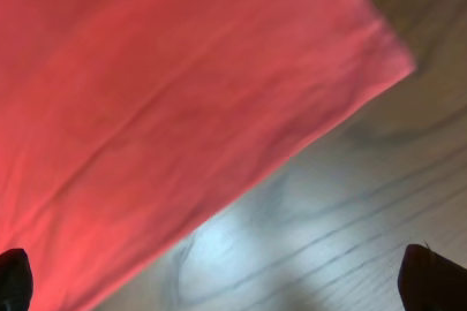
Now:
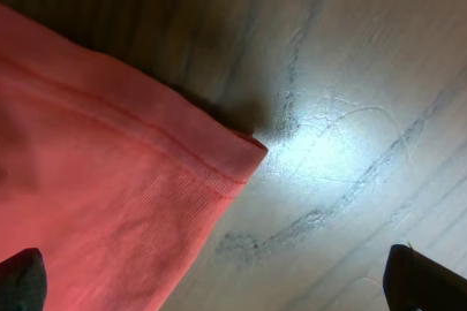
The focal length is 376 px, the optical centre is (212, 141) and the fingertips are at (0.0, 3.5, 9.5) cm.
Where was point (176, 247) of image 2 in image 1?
[343, 106]
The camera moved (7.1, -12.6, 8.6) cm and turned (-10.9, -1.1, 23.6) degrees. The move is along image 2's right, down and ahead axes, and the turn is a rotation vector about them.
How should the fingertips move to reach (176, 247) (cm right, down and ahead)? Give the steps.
In image 1: (343, 106)
Lens distortion: small
Corrected for the turn = (343, 106) rotated by (10.9, 1.1, -23.6) degrees = (316, -22)
Shift in y = -22 - 247 = -269 px
Pixels from centre = -22 - 141 = -163 px
Depth = (focal length × move down - pixels from centre × move ahead) / shift = (376 × (-12.6) - (-163) × 8.6) / (-269) = (-4737.6 - (-1401.8)) / (-269) = -3335.8 / (-269) = 12.4 cm
Right of the camera = (x - centre x) × depth / focal length = (176 - 212) × 12.4 / 376 = -1.2 cm
Down from the camera = (y - centre y) × depth / focal length = (247 - 141) × 12.4 / 376 = 3.5 cm
Offset = (right, down, depth) - fingertips = (-1.2, 3.5, 12.4) - (0.0, 3.5, 9.5) = (-1.2, 0.0, 2.9) cm
Would the fingertips close on that exact spot? no
